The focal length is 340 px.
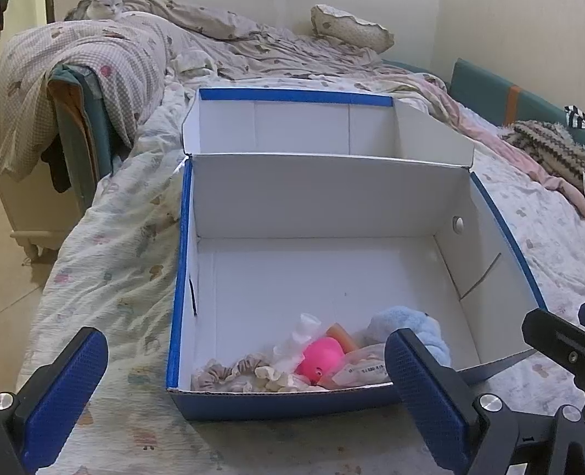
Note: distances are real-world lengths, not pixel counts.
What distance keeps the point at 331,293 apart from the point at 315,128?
0.297 meters

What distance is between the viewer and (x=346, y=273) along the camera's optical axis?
1.302ft

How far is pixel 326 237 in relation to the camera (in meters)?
0.429

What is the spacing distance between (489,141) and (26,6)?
3.947 metres

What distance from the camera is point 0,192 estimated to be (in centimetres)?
73.1

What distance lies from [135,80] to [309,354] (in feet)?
1.841

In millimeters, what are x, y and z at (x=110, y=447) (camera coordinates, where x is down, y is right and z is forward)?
(180, -145, 213)

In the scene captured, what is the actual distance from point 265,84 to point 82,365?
117.1 centimetres

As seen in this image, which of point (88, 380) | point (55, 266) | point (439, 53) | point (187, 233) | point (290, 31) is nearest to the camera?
point (88, 380)

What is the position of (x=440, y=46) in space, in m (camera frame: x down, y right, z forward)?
(-1.062, 0.884, 1.575)

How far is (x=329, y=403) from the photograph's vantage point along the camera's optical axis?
0.227 metres

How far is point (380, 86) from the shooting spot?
1168 mm

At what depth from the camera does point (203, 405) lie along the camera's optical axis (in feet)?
0.658

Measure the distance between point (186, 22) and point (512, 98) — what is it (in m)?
1.462

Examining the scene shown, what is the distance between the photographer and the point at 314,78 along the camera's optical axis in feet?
3.986

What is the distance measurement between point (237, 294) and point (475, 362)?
0.292 metres

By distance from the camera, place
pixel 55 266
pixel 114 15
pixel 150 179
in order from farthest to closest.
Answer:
pixel 114 15 → pixel 150 179 → pixel 55 266

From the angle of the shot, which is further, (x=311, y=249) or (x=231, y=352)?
(x=311, y=249)

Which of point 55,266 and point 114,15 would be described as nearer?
point 55,266

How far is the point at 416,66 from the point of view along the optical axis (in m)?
1.690

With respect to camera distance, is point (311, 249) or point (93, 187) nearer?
point (311, 249)

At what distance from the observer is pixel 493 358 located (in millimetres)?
324

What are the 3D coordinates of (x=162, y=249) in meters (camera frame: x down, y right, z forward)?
(0.016, -0.165, 0.407)
